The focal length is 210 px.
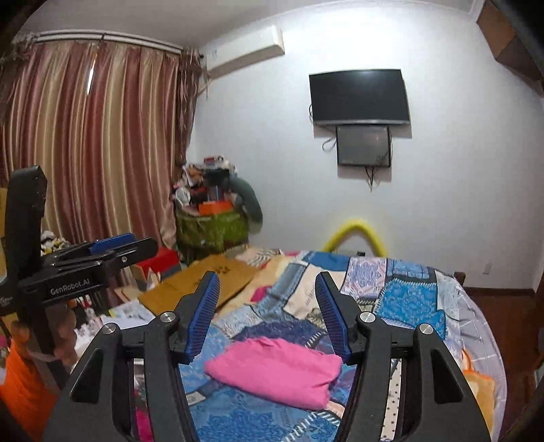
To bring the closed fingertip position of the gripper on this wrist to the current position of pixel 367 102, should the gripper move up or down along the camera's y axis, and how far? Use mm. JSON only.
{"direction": "up", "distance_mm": 900}

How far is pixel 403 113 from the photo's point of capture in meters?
1.06

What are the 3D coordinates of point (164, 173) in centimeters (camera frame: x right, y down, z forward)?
(-96.9, -49.5, 181.1)

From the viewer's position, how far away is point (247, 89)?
1.69 metres

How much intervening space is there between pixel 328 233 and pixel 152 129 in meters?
1.84

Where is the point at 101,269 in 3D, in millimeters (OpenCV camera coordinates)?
(-115, 31, 111)

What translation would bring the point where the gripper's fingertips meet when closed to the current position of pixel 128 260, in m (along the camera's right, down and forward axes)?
(-0.120, -0.006, 0.022)

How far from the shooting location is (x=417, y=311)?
500 mm

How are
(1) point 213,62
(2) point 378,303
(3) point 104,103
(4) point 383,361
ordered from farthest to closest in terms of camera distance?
(1) point 213,62
(3) point 104,103
(2) point 378,303
(4) point 383,361

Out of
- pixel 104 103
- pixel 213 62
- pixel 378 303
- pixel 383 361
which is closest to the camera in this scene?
pixel 383 361

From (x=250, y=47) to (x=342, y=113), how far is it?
1.08m

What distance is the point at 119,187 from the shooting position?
1378 mm

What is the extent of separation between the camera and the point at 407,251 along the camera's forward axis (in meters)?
1.34

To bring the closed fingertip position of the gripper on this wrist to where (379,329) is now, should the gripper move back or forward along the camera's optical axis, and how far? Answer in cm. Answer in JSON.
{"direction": "back", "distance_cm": 6.5}

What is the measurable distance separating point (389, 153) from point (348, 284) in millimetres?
1010

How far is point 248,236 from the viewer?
209.1cm

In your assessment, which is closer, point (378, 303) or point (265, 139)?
point (378, 303)

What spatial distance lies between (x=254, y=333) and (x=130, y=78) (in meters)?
2.13

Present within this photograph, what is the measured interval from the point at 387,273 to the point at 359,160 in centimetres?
90.5

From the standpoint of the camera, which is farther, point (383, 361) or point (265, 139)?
point (265, 139)

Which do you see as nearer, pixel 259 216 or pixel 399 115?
pixel 399 115

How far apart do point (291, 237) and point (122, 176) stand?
1547 mm

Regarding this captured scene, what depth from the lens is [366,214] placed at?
4.807 feet

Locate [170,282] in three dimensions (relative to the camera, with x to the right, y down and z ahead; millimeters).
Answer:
(-439, 262, 880)

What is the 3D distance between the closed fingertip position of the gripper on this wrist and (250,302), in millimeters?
634

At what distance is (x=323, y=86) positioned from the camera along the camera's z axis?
129.3 cm

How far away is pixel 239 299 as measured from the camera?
0.74 m
